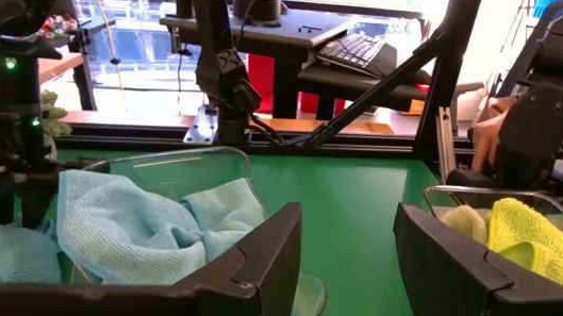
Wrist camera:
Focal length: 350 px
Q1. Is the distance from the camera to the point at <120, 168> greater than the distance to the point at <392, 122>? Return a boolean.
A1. False

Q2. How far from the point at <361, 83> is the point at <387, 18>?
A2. Approximately 2.547 m.

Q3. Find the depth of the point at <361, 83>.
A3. It's roughly 0.843 m from the lens.

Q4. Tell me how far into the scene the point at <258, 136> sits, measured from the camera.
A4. Its depth is about 0.645 m.

